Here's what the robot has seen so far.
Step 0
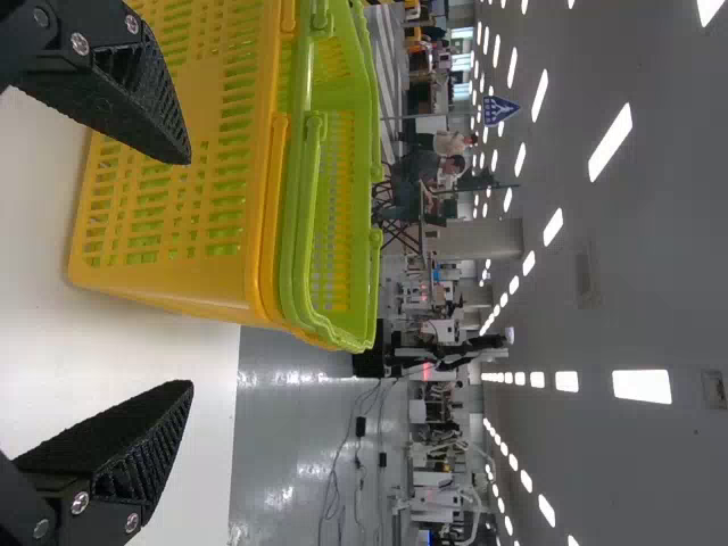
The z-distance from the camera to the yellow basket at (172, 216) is 33 cm.
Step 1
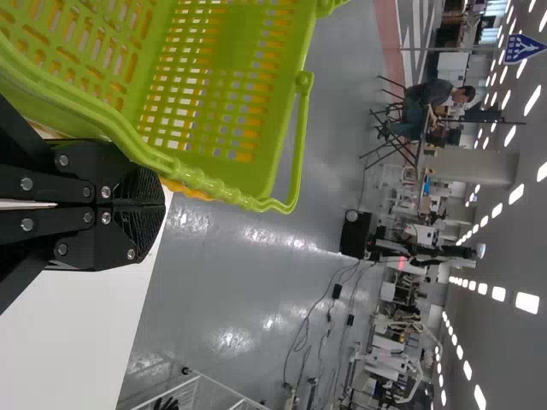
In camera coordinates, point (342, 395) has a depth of 647 cm.
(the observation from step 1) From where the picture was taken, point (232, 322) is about 219 cm away.
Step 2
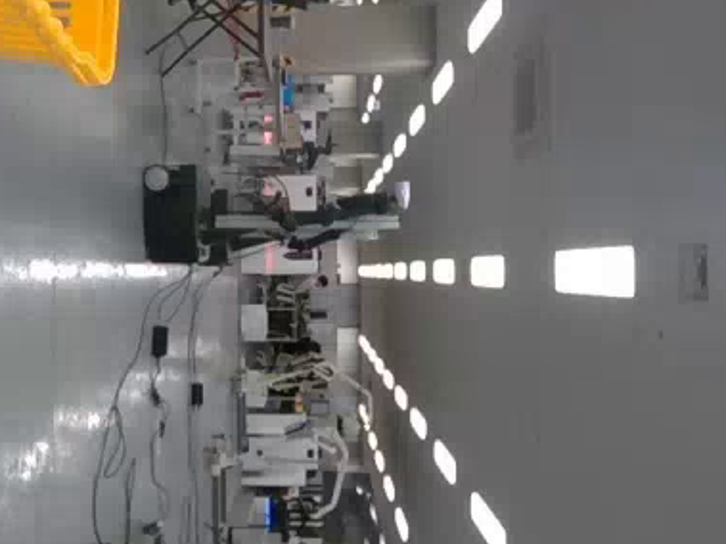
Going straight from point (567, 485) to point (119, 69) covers 379 cm.
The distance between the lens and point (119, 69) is 385 cm.
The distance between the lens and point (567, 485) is 510 cm.
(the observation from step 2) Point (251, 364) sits 929 cm from the camera.
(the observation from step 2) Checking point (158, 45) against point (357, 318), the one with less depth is point (158, 45).
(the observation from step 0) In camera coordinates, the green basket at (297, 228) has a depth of 29 cm.
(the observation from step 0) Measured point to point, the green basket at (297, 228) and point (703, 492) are 407 cm apart.
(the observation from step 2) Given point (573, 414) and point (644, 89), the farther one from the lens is point (573, 414).
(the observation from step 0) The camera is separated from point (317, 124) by 30 cm.
